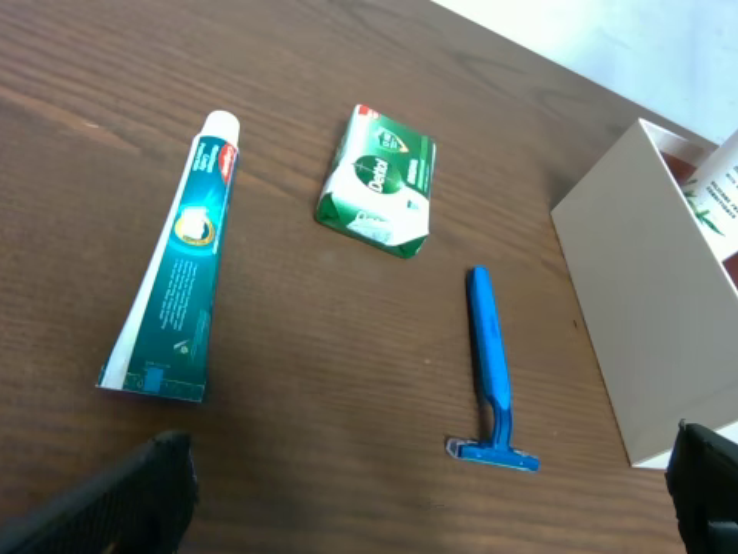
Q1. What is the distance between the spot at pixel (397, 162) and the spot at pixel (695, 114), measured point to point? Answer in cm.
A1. 55

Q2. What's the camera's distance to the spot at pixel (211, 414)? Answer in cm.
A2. 19

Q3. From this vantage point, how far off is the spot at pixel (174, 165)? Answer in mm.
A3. 256

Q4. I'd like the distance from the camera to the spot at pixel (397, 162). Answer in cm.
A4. 28

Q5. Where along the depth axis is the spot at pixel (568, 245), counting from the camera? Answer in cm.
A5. 34

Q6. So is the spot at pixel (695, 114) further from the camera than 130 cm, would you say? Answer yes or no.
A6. No.

